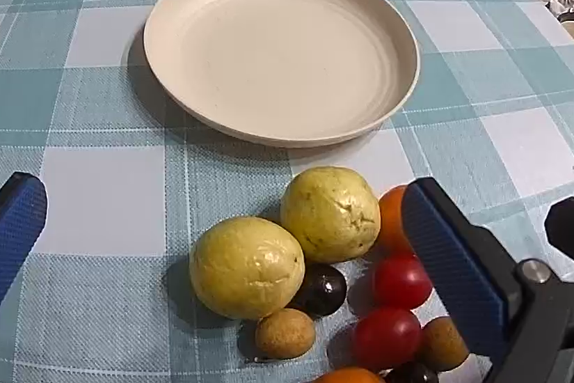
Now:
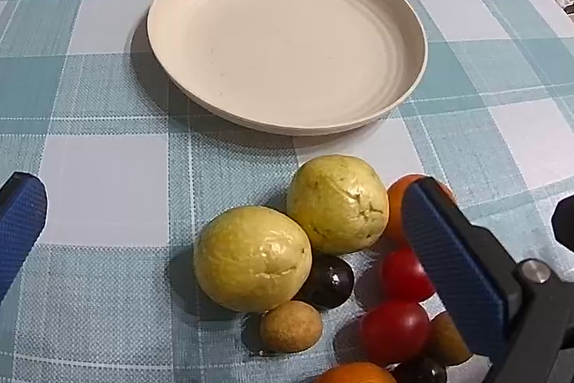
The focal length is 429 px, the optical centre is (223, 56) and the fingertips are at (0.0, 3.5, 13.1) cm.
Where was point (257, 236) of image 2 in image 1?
[251, 246]
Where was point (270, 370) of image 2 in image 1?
[266, 376]
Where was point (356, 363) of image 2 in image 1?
[349, 369]
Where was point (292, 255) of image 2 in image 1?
[285, 264]
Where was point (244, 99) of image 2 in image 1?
[239, 112]
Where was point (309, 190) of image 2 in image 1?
[302, 201]
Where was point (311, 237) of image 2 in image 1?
[304, 247]
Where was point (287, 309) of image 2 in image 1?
[280, 317]
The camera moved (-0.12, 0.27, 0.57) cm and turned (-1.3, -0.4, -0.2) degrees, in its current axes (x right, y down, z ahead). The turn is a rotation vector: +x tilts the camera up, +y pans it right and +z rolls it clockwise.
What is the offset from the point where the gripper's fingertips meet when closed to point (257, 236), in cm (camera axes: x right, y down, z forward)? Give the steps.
Match in image 1: (251, 246)
Lens distortion: too large to triangulate
Depth by eye ≈ 16.8 cm
Right of the camera ≈ 1.4 cm
Down from the camera ≈ 7.6 cm
From the fingertips = (right, down, depth) − fingertips = (1.4, 7.6, 16.8) − (0.0, 3.5, 13.1) = (1.4, 4.1, 3.7) cm
Is that point where the fingertips would close? no
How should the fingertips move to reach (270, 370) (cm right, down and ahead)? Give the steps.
Match in image 1: (266, 376)
Lens distortion: too large to triangulate
Depth by eye ≈ 17.4 cm
Right of the camera ≈ 2.4 cm
Down from the camera ≈ 16.0 cm
From the fingertips = (right, down, depth) − fingertips = (2.4, 16.0, 17.4) − (0.0, 3.5, 13.1) = (2.4, 12.5, 4.3) cm
Is that point where the fingertips would close? no
